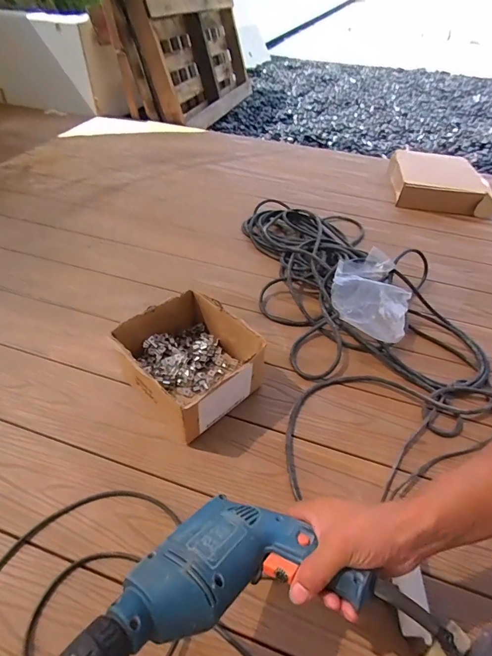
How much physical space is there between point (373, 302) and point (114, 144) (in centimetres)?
128.0

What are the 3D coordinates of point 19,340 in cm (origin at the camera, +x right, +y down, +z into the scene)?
(-48.3, 2.7, 78.5)

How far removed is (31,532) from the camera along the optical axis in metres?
0.528

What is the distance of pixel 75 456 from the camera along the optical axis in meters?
0.609

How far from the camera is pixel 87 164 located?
1.393m

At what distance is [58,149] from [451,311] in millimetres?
1507

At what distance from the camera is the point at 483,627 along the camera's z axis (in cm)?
46.6

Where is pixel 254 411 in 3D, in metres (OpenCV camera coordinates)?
(0.016, 0.155, 0.681)

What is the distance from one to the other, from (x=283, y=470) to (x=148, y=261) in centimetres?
64.8

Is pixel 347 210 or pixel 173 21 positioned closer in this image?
pixel 347 210

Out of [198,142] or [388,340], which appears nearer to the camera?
[388,340]

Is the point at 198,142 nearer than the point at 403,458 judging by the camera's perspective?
No

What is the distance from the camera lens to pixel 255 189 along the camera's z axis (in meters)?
1.301

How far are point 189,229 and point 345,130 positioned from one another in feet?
4.462

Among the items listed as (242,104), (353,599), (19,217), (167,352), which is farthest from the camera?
(242,104)

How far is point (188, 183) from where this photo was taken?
1.306 metres

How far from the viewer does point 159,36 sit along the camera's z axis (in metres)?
1.721

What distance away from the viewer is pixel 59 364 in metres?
0.740

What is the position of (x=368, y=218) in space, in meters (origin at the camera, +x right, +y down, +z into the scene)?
(0.397, -0.354, 1.196)

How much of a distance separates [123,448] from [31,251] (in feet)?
2.212

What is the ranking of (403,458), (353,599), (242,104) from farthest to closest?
(242,104) > (403,458) > (353,599)

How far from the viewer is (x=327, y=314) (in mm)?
813

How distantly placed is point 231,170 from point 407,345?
0.954 metres
